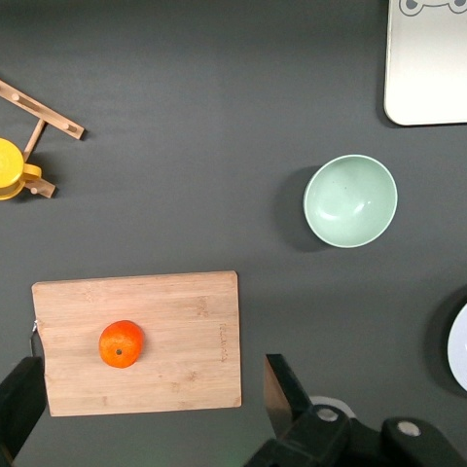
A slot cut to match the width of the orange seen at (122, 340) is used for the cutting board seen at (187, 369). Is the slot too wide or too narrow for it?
too narrow
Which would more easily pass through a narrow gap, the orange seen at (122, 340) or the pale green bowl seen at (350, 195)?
the orange
